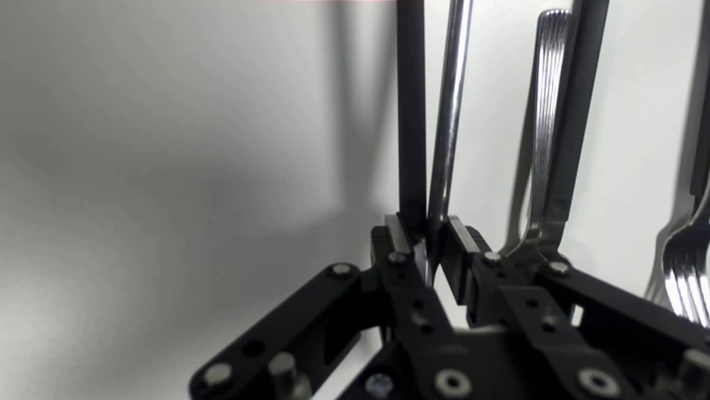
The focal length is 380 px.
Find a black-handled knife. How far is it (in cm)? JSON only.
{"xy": [411, 111], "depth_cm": 15.5}
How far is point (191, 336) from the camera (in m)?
0.237
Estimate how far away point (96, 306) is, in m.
0.225
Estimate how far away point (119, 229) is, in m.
0.207
